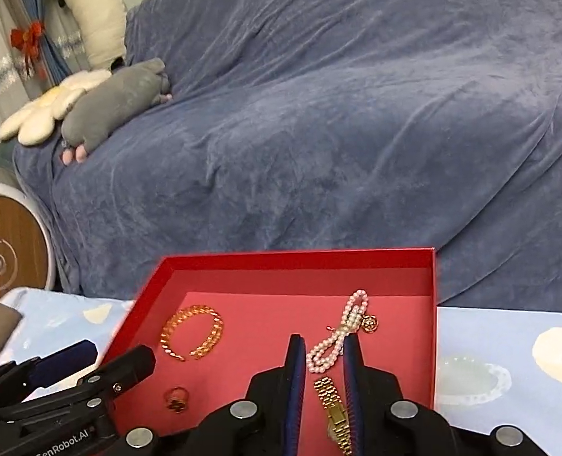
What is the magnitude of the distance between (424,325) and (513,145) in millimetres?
451

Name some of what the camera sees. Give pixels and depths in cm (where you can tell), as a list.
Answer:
- pearl bracelet [342, 333]
- gold watch [338, 422]: 18.6 cm
- red tray [301, 262]: 26.1 cm
- gold ring [178, 398]
- gold bangle [193, 331]

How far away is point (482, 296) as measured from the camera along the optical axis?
583mm

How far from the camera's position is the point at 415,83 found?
0.601 m

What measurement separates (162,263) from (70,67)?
5.484 ft

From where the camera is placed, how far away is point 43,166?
987 mm

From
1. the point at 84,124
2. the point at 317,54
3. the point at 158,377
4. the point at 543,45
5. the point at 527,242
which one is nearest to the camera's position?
the point at 158,377

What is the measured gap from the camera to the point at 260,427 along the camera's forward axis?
0.072 metres

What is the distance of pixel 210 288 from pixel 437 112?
477 millimetres

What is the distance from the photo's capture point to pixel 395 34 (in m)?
0.777

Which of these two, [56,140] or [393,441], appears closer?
[393,441]

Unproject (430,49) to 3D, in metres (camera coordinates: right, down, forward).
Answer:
(0.360, -0.463, 0.729)

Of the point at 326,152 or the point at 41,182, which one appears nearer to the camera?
the point at 326,152

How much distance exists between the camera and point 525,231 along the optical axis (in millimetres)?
519

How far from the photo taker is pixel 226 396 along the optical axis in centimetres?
23.1

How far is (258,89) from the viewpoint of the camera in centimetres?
89.3

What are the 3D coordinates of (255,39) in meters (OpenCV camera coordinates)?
(-0.095, -0.588, 0.959)

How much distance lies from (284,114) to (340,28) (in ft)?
1.284
